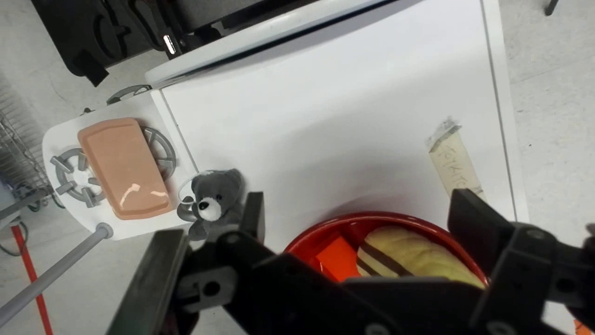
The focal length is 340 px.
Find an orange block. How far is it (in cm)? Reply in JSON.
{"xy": [337, 256], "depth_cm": 28.4}
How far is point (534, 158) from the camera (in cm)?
105.5
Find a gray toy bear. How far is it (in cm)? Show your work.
Position in the image: (215, 208)
Edge pixels: (199, 173), (223, 225)
Span in the image = √((223 − 199)² + (225 − 173)²) = 57 px
Physical span ≈ 4.7 cm
Depth = focal length × physical span ÷ span in the image = 340 × 4.7 ÷ 57 = 28.0 cm
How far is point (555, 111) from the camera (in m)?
0.999
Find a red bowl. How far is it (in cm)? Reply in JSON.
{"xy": [317, 234], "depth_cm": 24.7}
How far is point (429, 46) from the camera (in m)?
0.235
